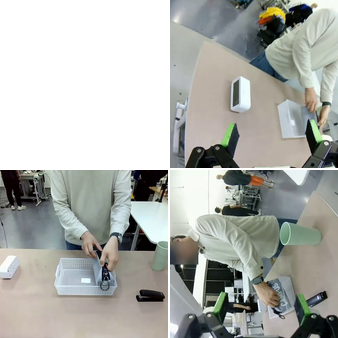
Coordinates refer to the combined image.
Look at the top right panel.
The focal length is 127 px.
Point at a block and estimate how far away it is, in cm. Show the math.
Location: (240, 93)
Endpoints: (240, 76), (240, 112)
Size in pixels = 112 - 76 = 36 px
True size ≈ 14.2 cm
Depth = focal length * true size / size in pixels = 127 * 14.2 / 36 = 50.1 cm
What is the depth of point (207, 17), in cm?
189.6
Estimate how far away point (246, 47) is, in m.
2.427
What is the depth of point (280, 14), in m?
2.319
